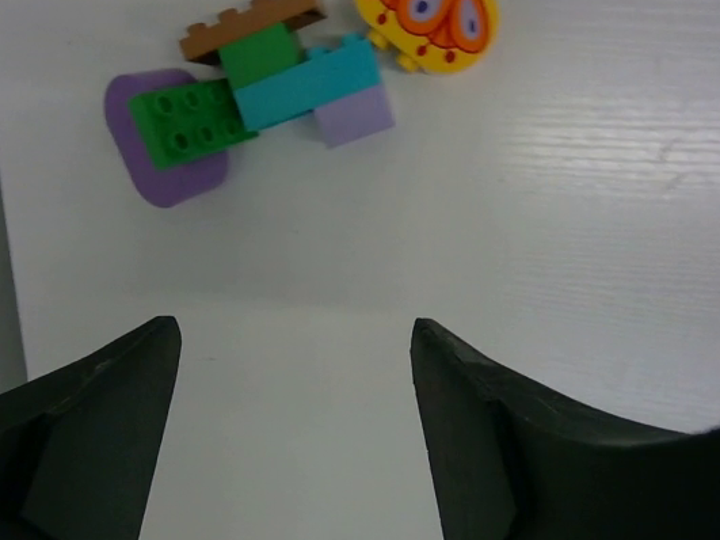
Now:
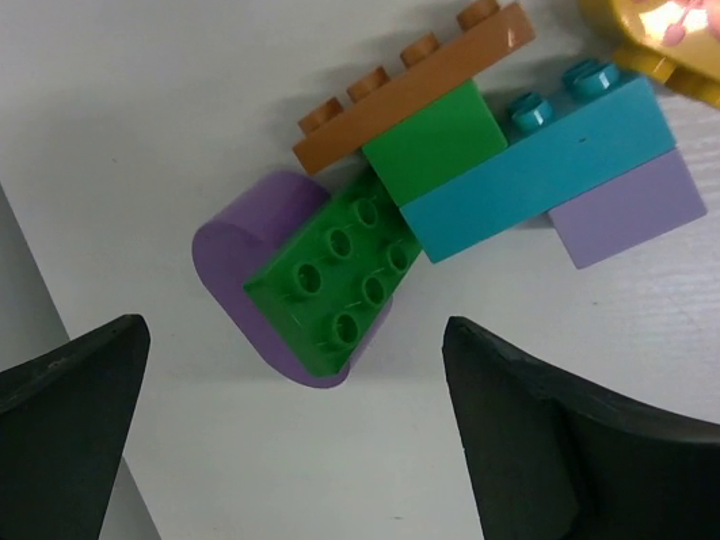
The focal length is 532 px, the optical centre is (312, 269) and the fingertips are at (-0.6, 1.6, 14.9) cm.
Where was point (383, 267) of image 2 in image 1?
[217, 127]
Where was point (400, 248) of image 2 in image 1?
[232, 123]
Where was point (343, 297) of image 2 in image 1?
[185, 128]
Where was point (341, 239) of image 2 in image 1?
[193, 98]
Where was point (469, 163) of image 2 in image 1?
[276, 70]
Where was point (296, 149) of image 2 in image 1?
[181, 42]
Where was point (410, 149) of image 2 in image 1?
[244, 55]
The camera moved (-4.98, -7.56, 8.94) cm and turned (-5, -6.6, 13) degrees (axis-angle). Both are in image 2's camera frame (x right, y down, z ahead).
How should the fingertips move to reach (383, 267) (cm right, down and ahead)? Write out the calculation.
Match in image 1: (217, 127)
Lens distortion: small
With the camera's turn undone = (217, 127) rotated by (5, 6.6, -13) degrees = (242, 98)
Shift in y = 98 − 267 = -169 px
Pixels from centre = 98 − 269 = -171 px
Depth = (focal length × move down − pixels from centre × move ahead) / shift = (532 × (-7.56) − (-171) × 8.94) / (-169) = (-4021.92 − (-1528.74)) / (-169) = -2493.18 / (-169) = 14.8 cm
Right of the camera = (x − centre x) × depth / focal length = (383 − 312) × 14.8 / 532 = 2.0 cm
Down from the camera = (y − centre y) × depth / focal length = (267 − 269) × 14.8 / 532 = -0.1 cm
From the fingertips = (right, down, depth) − fingertips = (2.0, -0.1, 14.8) − (-0.6, 1.6, 14.9) = (2.6, -1.7, -0.1) cm
Between the fingers? maybe
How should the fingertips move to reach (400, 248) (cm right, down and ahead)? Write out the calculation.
Match in image 1: (232, 123)
Lens distortion: small
With the camera's turn undone = (232, 123) rotated by (5, 6.6, -13) degrees = (256, 90)
Shift in y = 90 − 248 = -158 px
Pixels from centre = 90 − 269 = -179 px
Depth = (focal length × move down − pixels from centre × move ahead) / shift = (532 × (-7.56) − (-179) × 8.94) / (-158) = (-4021.92 − (-1600.26)) / (-158) = -2421.66 / (-158) = 15.3 cm
Right of the camera = (x − centre x) × depth / focal length = (400 − 312) × 15.3 / 532 = 2.5 cm
Down from the camera = (y − centre y) × depth / focal length = (248 − 269) × 15.3 / 532 = -0.6 cm
From the fingertips = (right, down, depth) − fingertips = (2.5, -0.6, 15.3) − (-0.6, 1.6, 14.9) = (3.1, -2.2, 0.4) cm
Between the fingers? no
